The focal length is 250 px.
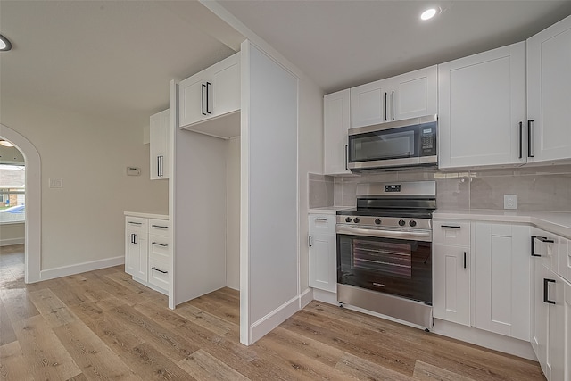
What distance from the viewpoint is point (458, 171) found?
2.34 meters

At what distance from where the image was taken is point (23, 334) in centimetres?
199

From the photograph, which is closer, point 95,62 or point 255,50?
point 255,50

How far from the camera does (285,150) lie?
2240mm

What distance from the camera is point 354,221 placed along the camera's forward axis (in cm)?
226

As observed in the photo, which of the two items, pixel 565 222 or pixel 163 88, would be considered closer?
pixel 565 222

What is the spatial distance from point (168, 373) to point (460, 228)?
223 centimetres

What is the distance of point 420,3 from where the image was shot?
1.56 meters

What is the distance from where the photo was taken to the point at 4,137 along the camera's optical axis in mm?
3072

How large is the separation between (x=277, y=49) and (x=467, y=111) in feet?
5.47

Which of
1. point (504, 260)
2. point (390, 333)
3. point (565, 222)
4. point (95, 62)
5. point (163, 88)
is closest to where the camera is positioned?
point (565, 222)

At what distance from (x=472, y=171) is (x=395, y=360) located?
69.7 inches

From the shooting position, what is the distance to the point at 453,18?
1.69 metres

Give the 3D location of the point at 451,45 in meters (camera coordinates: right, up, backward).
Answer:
(1.35, 1.19, -2.00)

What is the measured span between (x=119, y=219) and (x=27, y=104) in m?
1.97

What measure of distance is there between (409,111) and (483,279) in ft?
4.87

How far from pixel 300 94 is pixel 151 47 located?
1.37 meters

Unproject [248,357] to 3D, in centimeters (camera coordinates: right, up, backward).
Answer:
(-25, -115, -169)

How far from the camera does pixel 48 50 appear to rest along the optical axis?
6.98 feet

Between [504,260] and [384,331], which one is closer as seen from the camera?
[504,260]

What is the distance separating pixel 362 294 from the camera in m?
2.22

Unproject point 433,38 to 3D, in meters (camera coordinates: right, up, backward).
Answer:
(1.16, 1.19, -1.92)

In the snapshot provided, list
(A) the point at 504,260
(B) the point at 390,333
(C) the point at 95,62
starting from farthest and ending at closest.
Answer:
(C) the point at 95,62, (B) the point at 390,333, (A) the point at 504,260
